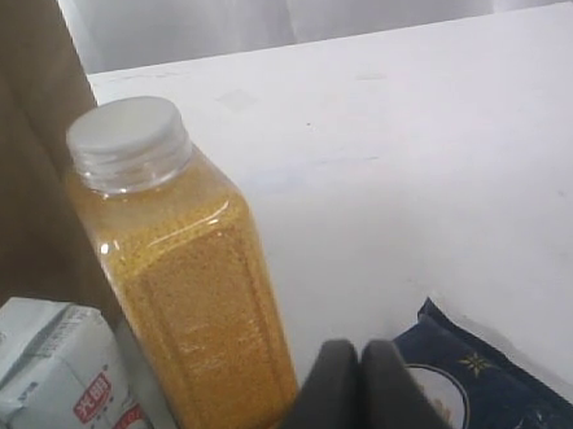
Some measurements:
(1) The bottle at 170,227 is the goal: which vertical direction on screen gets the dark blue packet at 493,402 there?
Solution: up
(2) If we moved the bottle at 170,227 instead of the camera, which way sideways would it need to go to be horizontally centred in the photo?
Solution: right
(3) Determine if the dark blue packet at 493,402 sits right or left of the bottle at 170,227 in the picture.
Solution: right
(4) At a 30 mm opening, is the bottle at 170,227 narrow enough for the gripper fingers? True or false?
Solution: false
